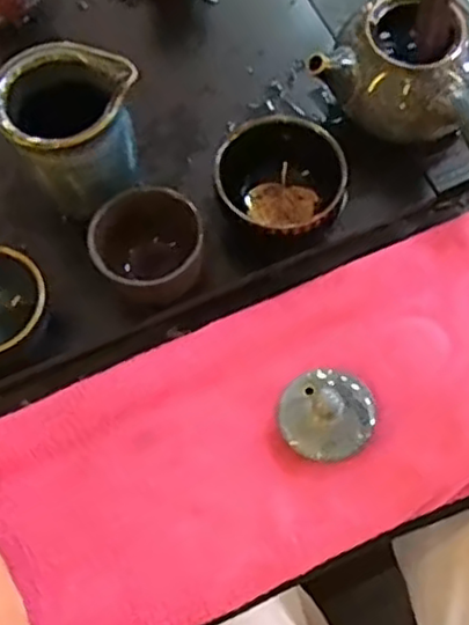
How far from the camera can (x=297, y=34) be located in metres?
0.54

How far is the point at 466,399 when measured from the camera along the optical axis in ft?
1.29

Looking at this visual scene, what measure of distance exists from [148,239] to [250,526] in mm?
176

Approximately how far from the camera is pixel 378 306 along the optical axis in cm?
41.5

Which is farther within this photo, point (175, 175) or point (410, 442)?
point (175, 175)

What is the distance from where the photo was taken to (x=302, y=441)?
38.1 centimetres

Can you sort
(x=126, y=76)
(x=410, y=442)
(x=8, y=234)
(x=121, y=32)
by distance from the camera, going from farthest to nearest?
1. (x=121, y=32)
2. (x=8, y=234)
3. (x=126, y=76)
4. (x=410, y=442)

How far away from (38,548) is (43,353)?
12.1 centimetres

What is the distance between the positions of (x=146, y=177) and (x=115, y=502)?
8.21 inches

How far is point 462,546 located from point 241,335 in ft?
0.67

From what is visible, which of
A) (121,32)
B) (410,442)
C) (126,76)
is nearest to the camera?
(410,442)

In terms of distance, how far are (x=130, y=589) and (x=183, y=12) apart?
0.39m

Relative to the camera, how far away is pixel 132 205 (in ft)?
1.49

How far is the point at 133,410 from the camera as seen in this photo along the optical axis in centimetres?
40.6

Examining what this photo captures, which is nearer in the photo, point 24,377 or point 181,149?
point 24,377

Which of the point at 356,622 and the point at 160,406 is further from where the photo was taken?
the point at 356,622

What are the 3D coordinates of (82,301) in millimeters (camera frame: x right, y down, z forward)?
(-88, -6, 463)

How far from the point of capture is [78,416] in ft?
1.34

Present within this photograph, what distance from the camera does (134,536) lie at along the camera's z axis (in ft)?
1.24

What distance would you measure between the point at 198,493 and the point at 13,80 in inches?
9.21

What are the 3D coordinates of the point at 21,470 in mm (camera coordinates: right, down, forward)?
(-108, 81, 398)

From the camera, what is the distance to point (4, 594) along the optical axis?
34.8 cm

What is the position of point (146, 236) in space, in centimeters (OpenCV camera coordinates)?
(-5.0, -4.3, 45.1)
